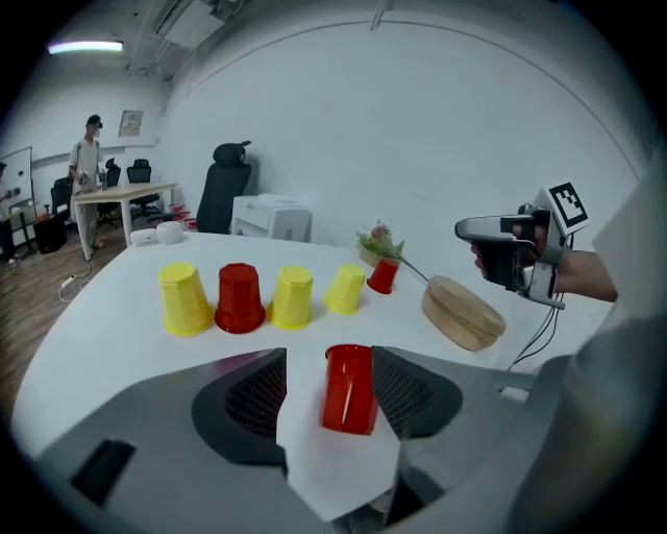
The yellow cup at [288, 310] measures 50 millimeters across.
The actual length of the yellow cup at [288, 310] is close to 91 millimeters.
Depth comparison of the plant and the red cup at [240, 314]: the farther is the plant.
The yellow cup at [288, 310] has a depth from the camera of 209 millimeters.
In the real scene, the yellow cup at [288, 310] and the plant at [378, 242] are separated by 430 millimeters, point to point.
